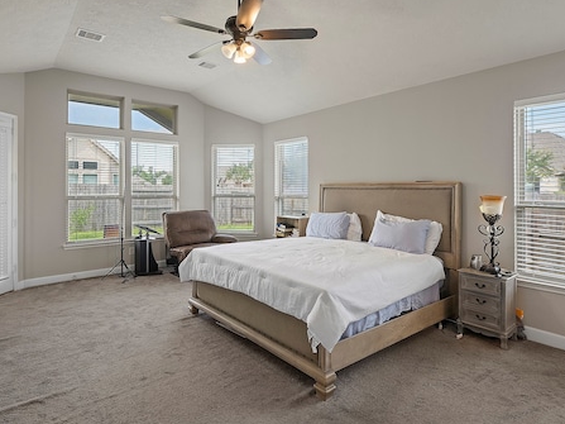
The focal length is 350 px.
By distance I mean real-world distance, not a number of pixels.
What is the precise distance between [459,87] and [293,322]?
325 centimetres

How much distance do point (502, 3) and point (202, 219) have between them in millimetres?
4811

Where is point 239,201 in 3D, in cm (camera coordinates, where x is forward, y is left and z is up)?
(691, 88, 21)

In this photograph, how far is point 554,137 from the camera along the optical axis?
347 cm

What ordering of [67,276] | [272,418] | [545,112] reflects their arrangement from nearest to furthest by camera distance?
[272,418], [545,112], [67,276]

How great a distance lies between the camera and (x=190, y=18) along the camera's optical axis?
3.57 m

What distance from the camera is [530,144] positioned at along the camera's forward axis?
11.8 ft

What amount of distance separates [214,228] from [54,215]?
246 centimetres

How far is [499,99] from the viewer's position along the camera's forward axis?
12.3 ft

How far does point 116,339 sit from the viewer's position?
3.34 meters

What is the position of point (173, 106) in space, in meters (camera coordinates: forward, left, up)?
(6.29, 2.04, 1.96)

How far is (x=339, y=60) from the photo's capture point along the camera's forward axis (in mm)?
4266

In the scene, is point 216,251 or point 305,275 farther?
point 216,251

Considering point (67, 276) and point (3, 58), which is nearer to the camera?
point (3, 58)

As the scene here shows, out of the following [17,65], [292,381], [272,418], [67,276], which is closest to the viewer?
[272,418]

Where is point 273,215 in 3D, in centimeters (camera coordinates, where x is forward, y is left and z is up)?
(672, 19, -6)

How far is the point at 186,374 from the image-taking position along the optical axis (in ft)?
9.13

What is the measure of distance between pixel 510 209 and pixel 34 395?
176 inches

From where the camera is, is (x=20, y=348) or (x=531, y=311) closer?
(x=20, y=348)

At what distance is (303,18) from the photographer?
3.52 m

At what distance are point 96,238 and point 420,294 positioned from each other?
4.85m

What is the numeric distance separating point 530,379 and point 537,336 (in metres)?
0.87

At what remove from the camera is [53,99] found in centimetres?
496
